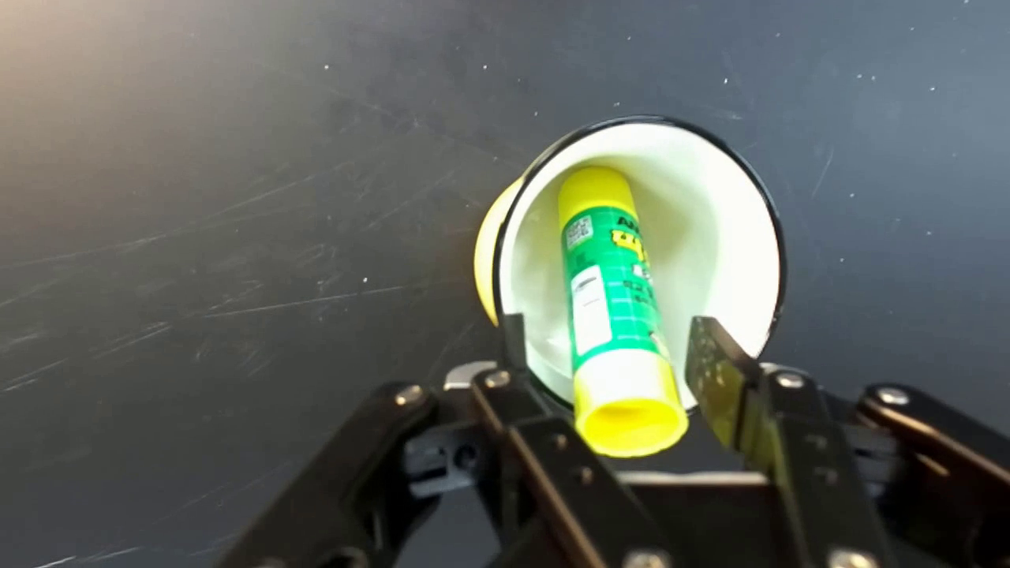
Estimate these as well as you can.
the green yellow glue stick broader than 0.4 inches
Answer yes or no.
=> Yes.
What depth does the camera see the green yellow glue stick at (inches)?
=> 5.9 inches.
